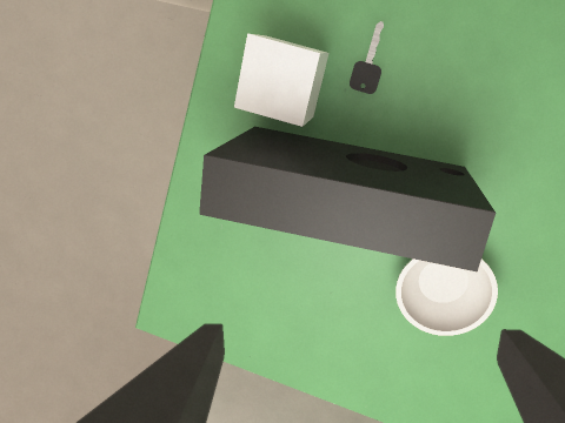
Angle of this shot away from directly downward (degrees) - 23°
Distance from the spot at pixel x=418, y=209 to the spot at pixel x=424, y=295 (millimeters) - 165 millimeters
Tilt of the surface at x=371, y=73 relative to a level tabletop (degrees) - 0°
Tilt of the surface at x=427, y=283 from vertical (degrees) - 90°
